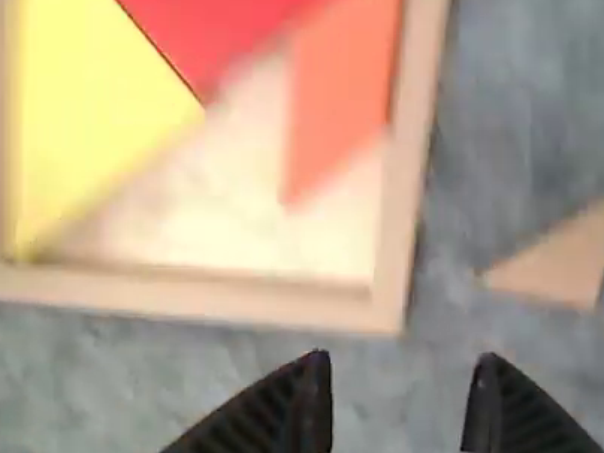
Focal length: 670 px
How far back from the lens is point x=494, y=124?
18.4 centimetres

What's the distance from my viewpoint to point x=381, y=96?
17.6 centimetres

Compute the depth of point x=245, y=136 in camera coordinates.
18.9 centimetres

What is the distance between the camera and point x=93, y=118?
19.1 centimetres

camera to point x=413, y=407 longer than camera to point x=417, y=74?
yes

